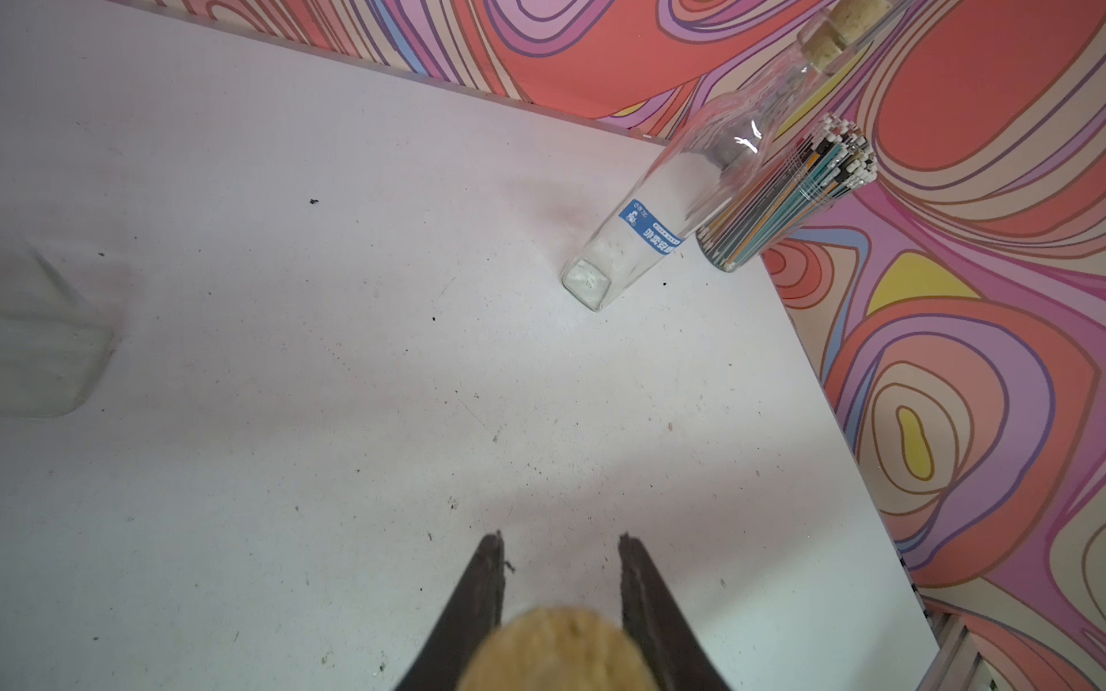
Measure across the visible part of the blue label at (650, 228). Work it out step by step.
Actual size ≈ 4.9 cm
Edge pixels: (626, 207), (674, 249)
Size in pixels = sqrt((674 - 626)^2 + (249 - 207)^2) = 64 px
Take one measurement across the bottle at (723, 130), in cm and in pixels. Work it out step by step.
Actual size ≈ 5.2 cm
Edge pixels: (700, 110), (762, 165)
Size in pixels = sqrt((762 - 700)^2 + (165 - 110)^2) = 83 px
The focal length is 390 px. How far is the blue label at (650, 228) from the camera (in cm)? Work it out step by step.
Depth = focal length * actual size / size in pixels = 390 * 4.9 / 64 = 29.9 cm
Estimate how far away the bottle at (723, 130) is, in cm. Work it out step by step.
Depth = focal length * actual size / size in pixels = 390 * 5.2 / 83 = 24.4 cm
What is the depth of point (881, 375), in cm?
55.6
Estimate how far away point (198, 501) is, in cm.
20.8
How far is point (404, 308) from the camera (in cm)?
30.5
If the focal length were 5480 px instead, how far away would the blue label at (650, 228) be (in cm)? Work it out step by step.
Depth = focal length * actual size / size in pixels = 5480 * 4.9 / 64 = 419.6 cm
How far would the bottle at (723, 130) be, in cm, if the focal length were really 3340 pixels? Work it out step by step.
Depth = focal length * actual size / size in pixels = 3340 * 5.2 / 83 = 209.3 cm
